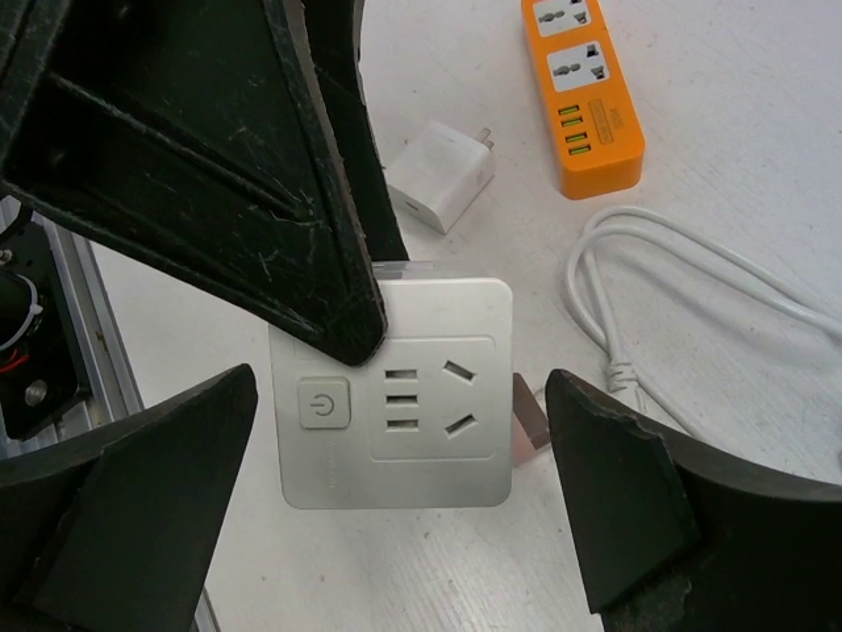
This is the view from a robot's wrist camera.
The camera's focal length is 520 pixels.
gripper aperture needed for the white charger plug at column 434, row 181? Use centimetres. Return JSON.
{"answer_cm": 5.6}

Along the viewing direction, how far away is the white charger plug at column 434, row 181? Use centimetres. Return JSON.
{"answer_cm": 32.7}

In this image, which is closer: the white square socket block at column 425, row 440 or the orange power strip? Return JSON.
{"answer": "white square socket block"}

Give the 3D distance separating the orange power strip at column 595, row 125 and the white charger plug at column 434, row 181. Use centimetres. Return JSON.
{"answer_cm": 10.2}

